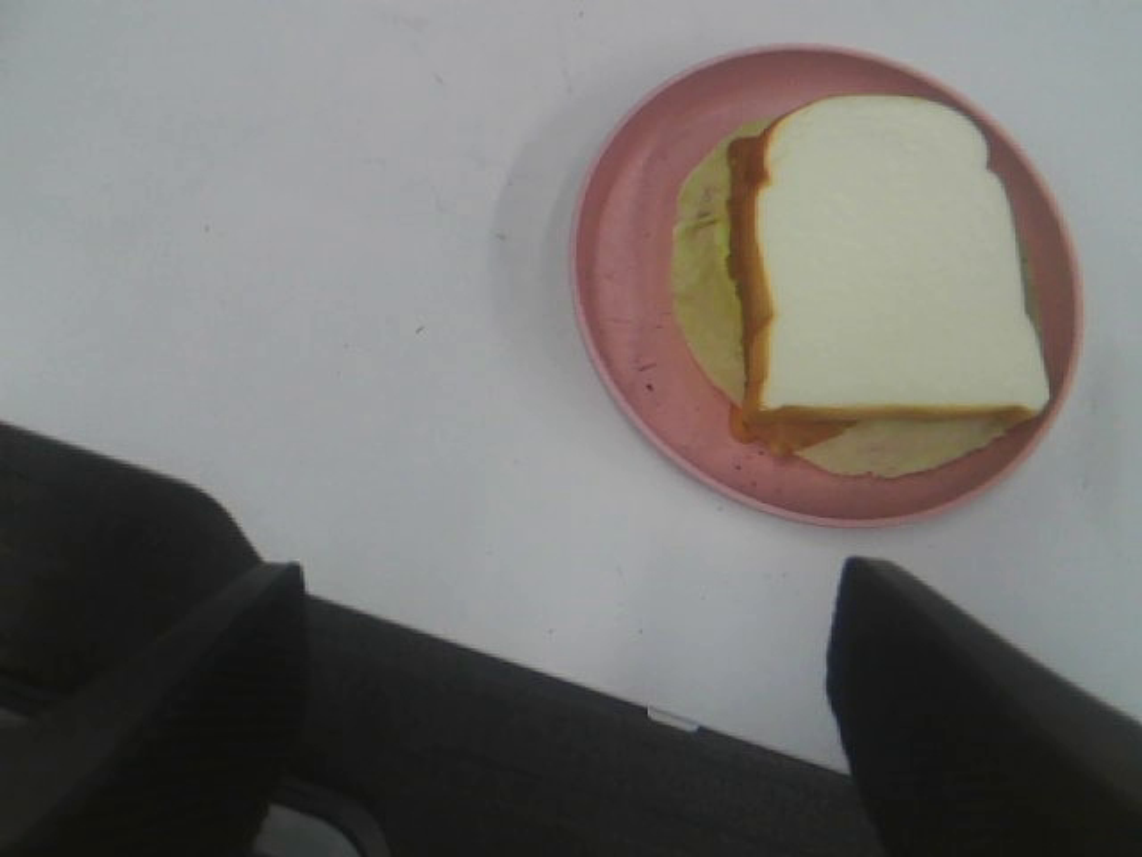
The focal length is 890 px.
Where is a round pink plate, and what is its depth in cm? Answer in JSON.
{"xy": [648, 370], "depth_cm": 36.7}
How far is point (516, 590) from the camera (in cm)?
34.2
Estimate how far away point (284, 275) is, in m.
0.38
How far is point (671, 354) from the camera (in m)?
0.37
